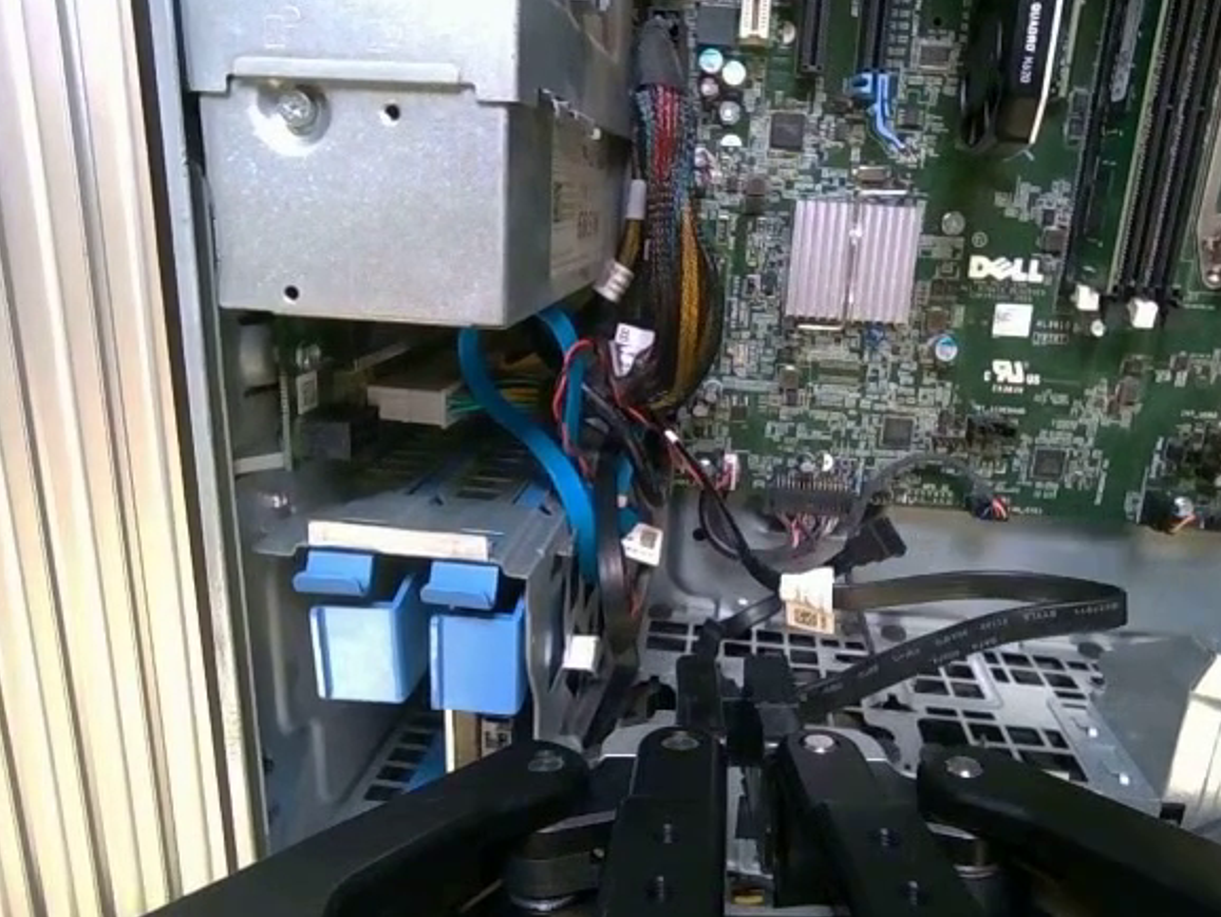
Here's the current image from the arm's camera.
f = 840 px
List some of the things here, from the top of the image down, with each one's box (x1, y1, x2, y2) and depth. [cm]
multicolored wire bundle: [621, 15, 725, 412]; 23.3 cm
silver heat sink: [786, 199, 925, 325]; 29.1 cm
black flat cable: [591, 452, 638, 659]; 22.7 cm
black flat cable: [799, 573, 1128, 720]; 18.5 cm

